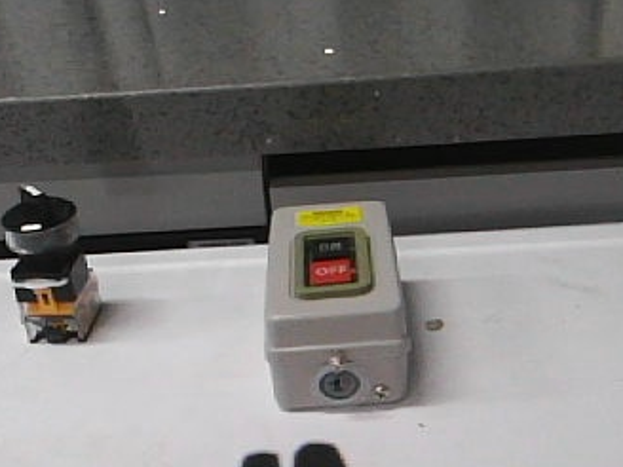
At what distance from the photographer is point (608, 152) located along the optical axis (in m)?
0.51

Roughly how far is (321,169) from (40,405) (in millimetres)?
202

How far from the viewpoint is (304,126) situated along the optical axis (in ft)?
1.61

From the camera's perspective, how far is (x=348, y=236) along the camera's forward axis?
0.42m

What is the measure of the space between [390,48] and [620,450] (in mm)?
259

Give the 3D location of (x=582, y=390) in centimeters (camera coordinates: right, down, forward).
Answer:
(11.3, 6.6, 39.3)

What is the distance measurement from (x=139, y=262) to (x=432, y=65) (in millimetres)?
191

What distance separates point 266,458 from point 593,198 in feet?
1.46

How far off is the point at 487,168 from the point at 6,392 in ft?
0.90

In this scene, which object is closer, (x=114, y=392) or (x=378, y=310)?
(x=378, y=310)

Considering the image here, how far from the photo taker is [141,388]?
16.41 inches

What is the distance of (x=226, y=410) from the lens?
39.8cm

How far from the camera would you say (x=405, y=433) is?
1.235ft

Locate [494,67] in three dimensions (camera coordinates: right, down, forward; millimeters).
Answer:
(93, -84, 480)

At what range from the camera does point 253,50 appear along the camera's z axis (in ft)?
1.76

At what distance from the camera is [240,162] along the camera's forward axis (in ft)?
1.67

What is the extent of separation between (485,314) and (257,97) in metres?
0.16

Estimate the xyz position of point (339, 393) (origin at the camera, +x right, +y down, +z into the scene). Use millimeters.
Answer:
(11, 66, 385)

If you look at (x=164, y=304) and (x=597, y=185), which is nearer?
(x=164, y=304)

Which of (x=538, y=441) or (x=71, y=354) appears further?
(x=71, y=354)

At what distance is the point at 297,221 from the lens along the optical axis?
0.44 m

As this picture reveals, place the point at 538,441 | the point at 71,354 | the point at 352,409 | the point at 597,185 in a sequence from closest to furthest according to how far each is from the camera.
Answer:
the point at 538,441
the point at 352,409
the point at 71,354
the point at 597,185

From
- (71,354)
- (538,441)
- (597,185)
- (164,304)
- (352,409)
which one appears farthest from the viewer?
(597,185)
